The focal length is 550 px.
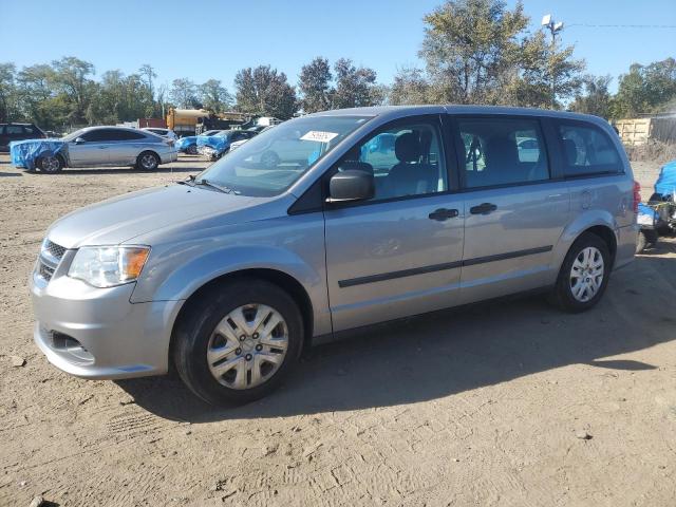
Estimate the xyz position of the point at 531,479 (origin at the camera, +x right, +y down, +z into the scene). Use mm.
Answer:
(941, 1095, 2658)

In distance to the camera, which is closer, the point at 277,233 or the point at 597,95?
the point at 277,233

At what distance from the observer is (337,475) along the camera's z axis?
2.67 meters

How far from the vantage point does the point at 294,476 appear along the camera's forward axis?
2.66 m

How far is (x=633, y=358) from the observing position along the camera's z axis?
160 inches

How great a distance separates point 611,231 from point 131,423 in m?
4.24

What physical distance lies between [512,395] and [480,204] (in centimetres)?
139

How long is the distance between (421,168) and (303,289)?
127 cm

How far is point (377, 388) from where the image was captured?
11.6 ft

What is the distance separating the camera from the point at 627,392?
139 inches

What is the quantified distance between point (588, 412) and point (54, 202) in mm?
11094

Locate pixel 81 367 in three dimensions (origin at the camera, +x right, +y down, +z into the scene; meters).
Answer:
(-1.40, 0.62, 2.99)

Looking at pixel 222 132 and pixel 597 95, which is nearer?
pixel 222 132

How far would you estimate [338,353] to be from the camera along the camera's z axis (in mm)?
4066

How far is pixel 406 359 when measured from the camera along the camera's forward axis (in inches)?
155

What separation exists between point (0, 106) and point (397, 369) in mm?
74574

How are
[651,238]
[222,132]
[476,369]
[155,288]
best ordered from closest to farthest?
[155,288] < [476,369] < [651,238] < [222,132]

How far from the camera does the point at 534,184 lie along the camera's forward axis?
4414mm

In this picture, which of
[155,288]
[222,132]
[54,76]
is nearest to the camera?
[155,288]

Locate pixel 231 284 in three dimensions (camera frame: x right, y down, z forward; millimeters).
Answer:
(-610, 179, 3145)

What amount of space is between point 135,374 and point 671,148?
91.6ft

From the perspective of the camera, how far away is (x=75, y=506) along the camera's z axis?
96.2 inches

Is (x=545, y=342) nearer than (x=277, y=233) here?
No
